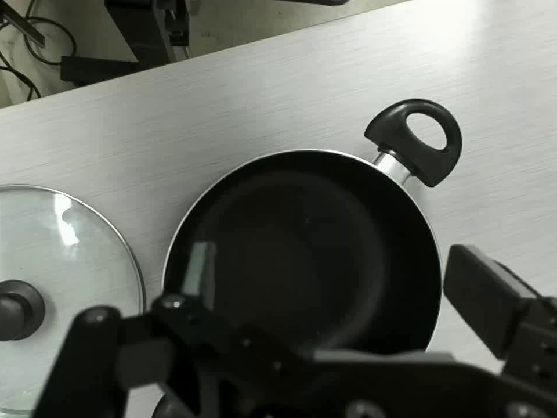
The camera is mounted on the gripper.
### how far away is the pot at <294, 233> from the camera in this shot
About 456 mm.

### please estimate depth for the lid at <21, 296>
About 386 mm.

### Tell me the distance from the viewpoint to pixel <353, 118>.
About 471 mm.

